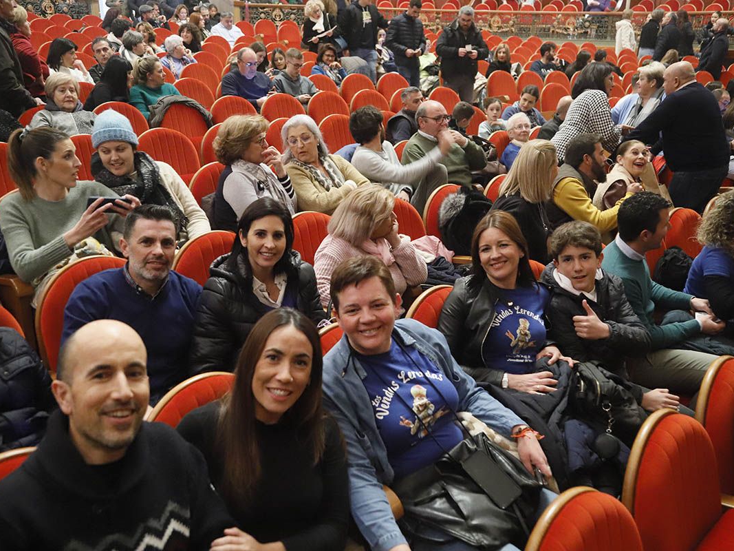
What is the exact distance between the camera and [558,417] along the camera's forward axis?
78.5 inches

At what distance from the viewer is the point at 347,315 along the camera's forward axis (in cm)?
177

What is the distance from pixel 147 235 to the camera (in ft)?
6.81

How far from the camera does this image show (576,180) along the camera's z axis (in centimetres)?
335

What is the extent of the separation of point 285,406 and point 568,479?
0.91 m

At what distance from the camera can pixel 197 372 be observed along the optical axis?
209cm

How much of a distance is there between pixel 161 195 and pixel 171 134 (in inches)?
47.4

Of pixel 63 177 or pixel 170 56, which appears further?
pixel 170 56

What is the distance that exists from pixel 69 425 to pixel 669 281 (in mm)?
2868

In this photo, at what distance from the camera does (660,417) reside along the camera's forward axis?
1635 millimetres

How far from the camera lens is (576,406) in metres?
2.08

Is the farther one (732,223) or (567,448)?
(732,223)

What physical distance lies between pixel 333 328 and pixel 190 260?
2.82 ft

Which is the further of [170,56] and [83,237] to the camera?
[170,56]

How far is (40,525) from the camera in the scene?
114 cm

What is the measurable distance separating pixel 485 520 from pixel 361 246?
1.31 meters

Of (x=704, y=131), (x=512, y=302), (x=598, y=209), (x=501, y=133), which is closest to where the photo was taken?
(x=512, y=302)

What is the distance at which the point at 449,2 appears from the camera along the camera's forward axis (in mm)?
14330

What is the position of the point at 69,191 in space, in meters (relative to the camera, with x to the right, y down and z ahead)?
(-1.21, -0.34, 2.69)

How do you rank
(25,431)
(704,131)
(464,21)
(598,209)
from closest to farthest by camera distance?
(25,431) → (598,209) → (704,131) → (464,21)

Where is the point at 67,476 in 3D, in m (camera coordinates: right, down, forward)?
(-0.53, 0.35, 1.17)

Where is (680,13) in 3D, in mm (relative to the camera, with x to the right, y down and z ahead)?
(4310, -3596, 9052)

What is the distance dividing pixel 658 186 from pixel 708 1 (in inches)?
462
